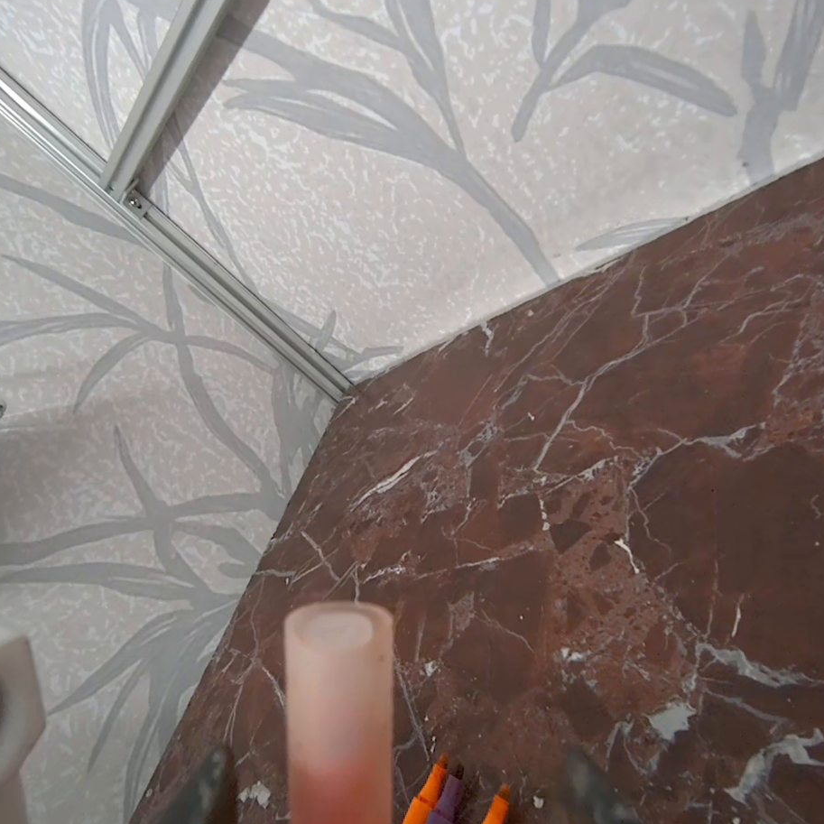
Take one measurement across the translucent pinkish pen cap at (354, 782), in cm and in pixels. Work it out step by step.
True span ≈ 1.4 cm
Edges: (289, 782), (390, 782)
Span in the image = 390 - 289 = 101 px
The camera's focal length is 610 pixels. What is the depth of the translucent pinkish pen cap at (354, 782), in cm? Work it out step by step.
Depth = focal length × true span / span in the image = 610 × 1.4 / 101 = 8.5 cm
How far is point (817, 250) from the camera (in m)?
0.376
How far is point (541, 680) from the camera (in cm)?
34.4
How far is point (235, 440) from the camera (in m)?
0.833
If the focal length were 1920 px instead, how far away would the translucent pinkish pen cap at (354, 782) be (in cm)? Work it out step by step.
Depth = focal length × true span / span in the image = 1920 × 1.4 / 101 = 26.6 cm
